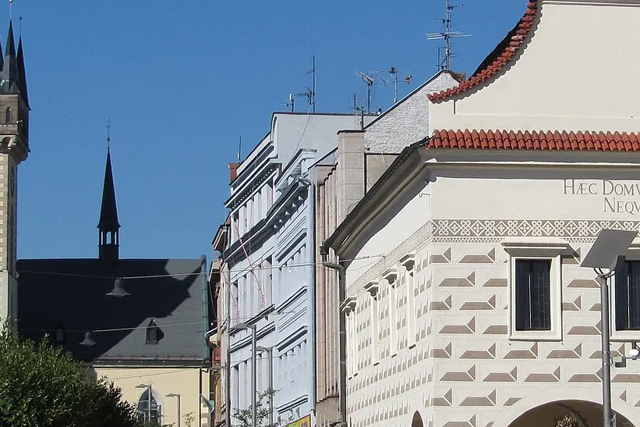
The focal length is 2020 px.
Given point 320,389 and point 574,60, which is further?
point 320,389

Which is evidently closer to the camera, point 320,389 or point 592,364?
point 592,364

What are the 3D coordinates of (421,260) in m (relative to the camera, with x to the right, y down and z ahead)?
(2.30, 1.06, 45.83)

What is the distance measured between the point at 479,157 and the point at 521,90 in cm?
207

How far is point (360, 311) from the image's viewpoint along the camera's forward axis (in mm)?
57040

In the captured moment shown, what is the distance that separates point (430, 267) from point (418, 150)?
2.60 m

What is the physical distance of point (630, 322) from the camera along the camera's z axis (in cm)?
4485

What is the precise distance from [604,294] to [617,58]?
12754mm

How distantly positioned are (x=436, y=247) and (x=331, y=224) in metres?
27.1

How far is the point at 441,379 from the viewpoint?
4414 centimetres

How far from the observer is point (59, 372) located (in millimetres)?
53111

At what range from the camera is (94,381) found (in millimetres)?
59106

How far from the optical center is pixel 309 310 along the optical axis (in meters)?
78.5

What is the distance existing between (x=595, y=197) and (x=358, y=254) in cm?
1390

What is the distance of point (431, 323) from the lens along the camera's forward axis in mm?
44394

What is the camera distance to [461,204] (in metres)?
44.6

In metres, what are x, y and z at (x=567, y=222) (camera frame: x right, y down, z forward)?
(5.52, 0.21, 44.82)

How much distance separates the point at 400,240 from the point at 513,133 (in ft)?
18.2

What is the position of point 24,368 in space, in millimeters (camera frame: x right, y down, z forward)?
(-7358, 3865, 51362)

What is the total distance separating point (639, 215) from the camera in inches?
1776
